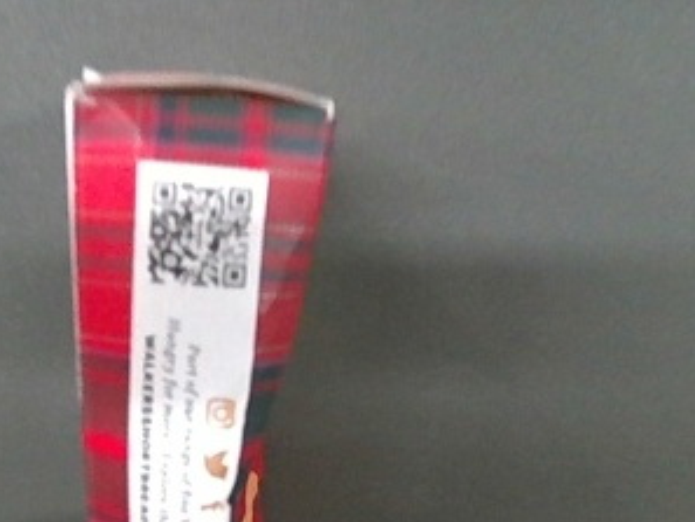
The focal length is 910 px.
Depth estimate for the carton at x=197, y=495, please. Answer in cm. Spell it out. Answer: Fourteen centimetres
